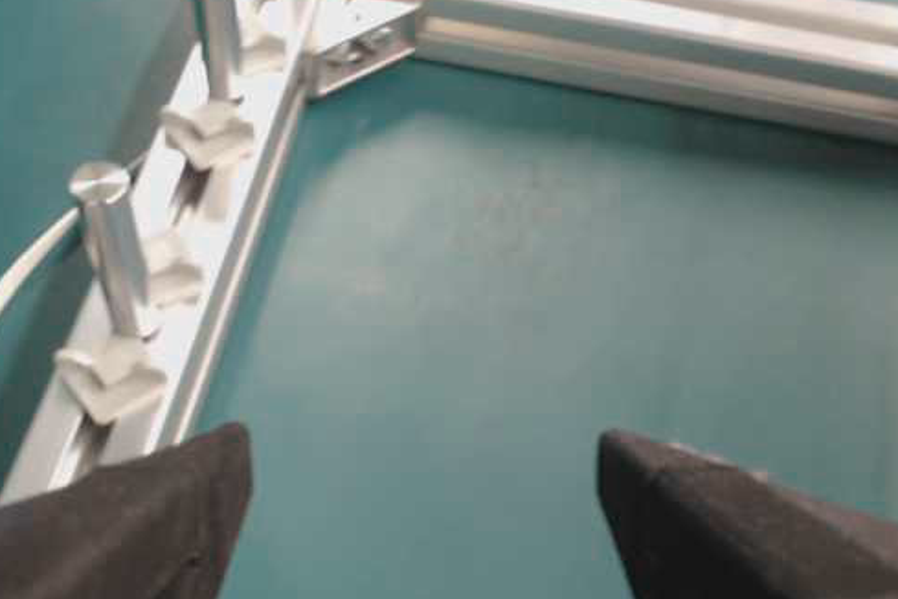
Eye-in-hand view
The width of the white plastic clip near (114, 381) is 1.9 centimetres.
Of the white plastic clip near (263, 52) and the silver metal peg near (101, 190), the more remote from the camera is the white plastic clip.
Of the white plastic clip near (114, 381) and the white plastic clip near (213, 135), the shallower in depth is the white plastic clip near (114, 381).
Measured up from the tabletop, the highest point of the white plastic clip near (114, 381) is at 3.9 centimetres.
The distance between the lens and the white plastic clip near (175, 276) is 29.4 centimetres.
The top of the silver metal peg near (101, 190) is 8.5 centimetres above the tabletop.
